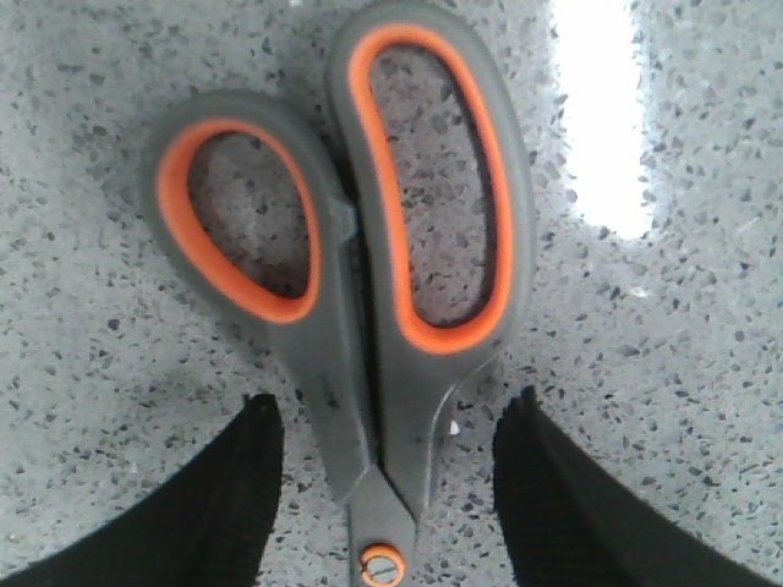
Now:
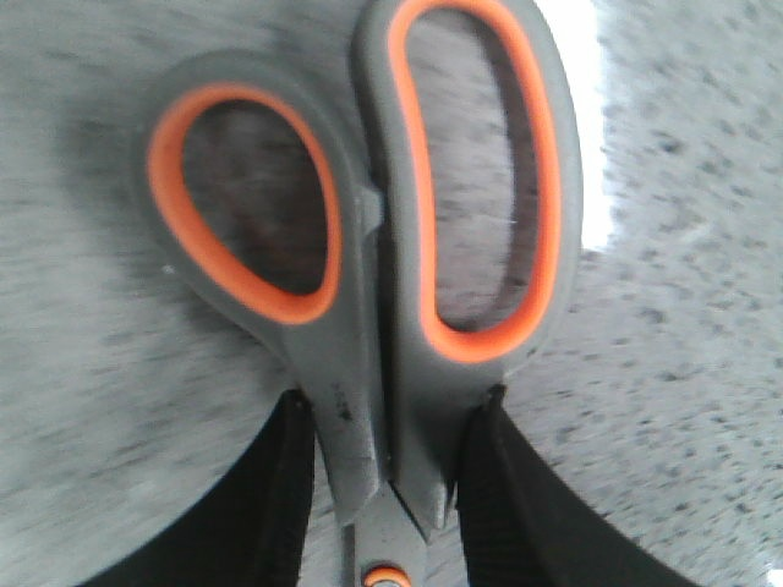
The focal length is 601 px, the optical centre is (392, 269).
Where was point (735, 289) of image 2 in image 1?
[690, 264]
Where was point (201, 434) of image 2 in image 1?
[183, 417]
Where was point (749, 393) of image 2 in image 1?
[709, 366]
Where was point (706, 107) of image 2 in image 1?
[652, 87]
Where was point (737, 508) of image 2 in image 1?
[704, 481]
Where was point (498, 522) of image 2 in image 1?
on the gripper
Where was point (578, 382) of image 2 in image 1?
[540, 359]
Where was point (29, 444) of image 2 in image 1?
[24, 429]
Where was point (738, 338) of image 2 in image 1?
[695, 312]
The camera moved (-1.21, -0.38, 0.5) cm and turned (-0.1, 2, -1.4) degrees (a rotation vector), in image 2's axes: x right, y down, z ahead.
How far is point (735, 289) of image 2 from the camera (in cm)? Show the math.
Same point in image 1: (690, 264)
Lens distortion: small
Without the rotation = (690, 264) rotated by (0.1, -2, 1.4) degrees = (664, 270)
Parallax in x = 664 − 735 = -71 px
Pixels from centre = 664 − 392 = 272 px
Depth = (focal length × move right − pixels from centre × move ahead) ÷ parallax = (601 × (-1.21) − 272 × 0.5) ÷ (-71) = (-727.21 − 136) ÷ (-71) = -863.21 ÷ (-71) = 12.2 cm
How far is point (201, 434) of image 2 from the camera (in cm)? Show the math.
Same point in image 1: (183, 417)
Lens distortion: small
Without the rotation = (183, 417) rotated by (0.1, -2, 1.4) degrees = (156, 412)
Parallax in x = 156 − 201 = -45 px
Pixels from centre = 156 − 392 = -236 px
Depth = (focal length × move right − pixels from centre × move ahead) ÷ parallax = (601 × (-1.21) − (-236) × 0.5) ÷ (-45) = (-727.21 − (-118)) ÷ (-45) = -609.21 ÷ (-45) = 13.5 cm
